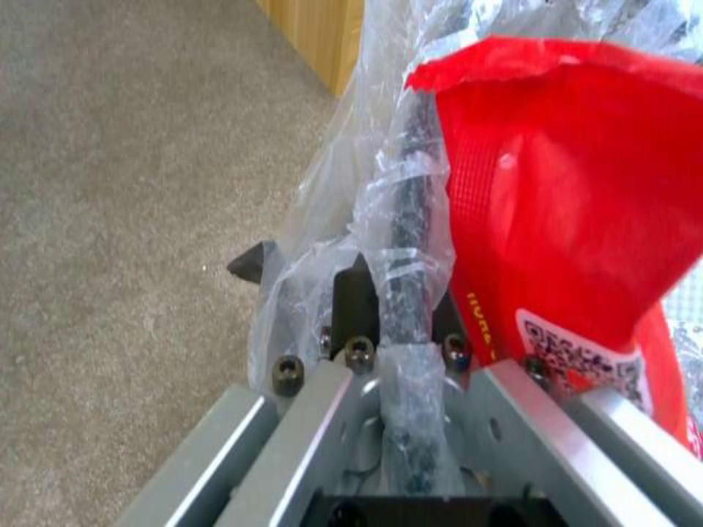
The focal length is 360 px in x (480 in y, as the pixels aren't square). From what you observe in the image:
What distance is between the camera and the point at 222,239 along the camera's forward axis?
0.475 metres

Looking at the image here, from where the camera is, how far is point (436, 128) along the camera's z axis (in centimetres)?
10.5

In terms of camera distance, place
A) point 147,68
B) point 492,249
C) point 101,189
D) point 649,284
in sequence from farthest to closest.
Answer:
point 147,68
point 101,189
point 492,249
point 649,284

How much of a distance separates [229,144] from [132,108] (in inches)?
6.11

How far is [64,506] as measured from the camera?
1.051 ft

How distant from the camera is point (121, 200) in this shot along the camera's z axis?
0.471 meters

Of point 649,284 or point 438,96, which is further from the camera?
point 438,96

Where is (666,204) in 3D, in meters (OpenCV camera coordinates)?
(0.066, -0.010, 0.074)

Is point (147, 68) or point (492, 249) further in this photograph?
point (147, 68)

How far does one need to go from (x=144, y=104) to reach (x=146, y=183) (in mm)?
123

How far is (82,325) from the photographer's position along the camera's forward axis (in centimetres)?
39.3

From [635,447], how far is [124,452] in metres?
0.406

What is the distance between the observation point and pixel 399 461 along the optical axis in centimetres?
9.1

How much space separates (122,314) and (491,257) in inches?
17.00

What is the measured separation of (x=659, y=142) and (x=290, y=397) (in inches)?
3.66

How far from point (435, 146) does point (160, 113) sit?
1.847 feet

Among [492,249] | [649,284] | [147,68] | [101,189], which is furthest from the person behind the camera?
[147,68]

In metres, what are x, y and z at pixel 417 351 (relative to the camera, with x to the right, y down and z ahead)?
(0.018, 0.017, 0.097)

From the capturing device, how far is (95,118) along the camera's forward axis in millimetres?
520

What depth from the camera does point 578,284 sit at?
0.088 metres

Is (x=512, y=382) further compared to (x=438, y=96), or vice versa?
(x=438, y=96)

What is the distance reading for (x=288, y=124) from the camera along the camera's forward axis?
22.73 inches

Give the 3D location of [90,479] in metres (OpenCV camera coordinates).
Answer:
(-0.244, 0.150, 0.332)
